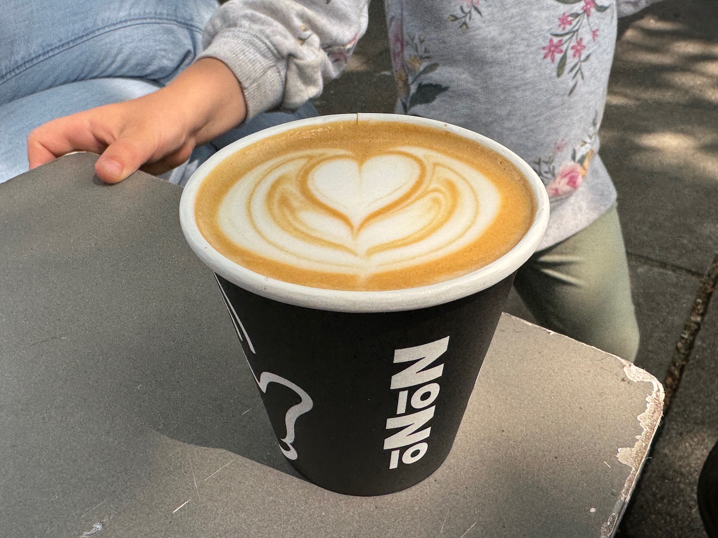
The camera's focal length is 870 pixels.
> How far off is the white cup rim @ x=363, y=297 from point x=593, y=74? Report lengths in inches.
7.8
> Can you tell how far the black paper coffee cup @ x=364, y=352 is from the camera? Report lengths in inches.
8.2
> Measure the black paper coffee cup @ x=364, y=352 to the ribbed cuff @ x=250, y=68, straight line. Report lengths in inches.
7.5
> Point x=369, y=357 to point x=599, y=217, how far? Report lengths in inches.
8.0
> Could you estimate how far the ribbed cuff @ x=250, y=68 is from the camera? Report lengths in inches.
14.3
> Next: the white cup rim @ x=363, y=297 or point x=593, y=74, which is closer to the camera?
white cup rim @ x=363, y=297
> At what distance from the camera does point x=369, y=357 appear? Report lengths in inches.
8.3
